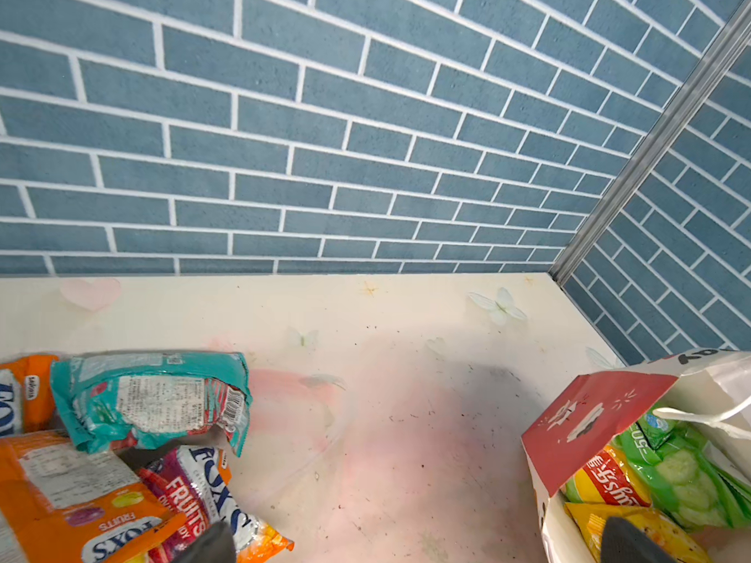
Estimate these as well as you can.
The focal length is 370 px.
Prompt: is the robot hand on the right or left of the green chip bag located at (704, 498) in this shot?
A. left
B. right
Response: A. left

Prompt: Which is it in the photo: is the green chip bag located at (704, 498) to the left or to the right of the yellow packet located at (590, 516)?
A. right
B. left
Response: A. right

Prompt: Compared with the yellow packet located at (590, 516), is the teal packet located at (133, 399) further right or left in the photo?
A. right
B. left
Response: B. left

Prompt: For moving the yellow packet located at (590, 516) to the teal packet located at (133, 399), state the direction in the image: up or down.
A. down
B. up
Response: B. up

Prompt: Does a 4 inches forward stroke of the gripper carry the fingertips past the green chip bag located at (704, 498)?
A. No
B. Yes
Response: A. No

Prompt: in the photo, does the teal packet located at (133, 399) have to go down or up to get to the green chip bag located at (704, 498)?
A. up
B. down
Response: B. down

